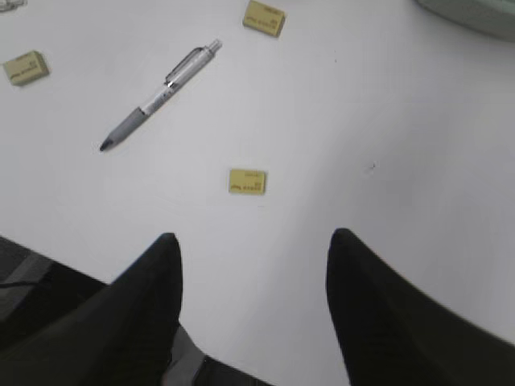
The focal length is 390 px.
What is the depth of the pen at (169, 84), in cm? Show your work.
True span ≈ 14.4 cm
Edges: (100, 150), (217, 40)
Span in the image = √((217 − 100)² + (150 − 40)²) = 161 px
Depth = focal length × true span ÷ span in the image = 390 × 14.4 ÷ 161 = 34.9 cm
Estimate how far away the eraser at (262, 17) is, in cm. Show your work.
True span ≈ 3.3 cm
Edges: (246, 12), (282, 25)
Span in the image = √((282 − 246)² + (25 − 12)²) = 38 px
Depth = focal length × true span ÷ span in the image = 390 × 3.3 ÷ 38 = 33.9 cm
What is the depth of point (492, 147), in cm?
35.5
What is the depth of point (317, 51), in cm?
35.2
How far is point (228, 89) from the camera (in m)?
0.357
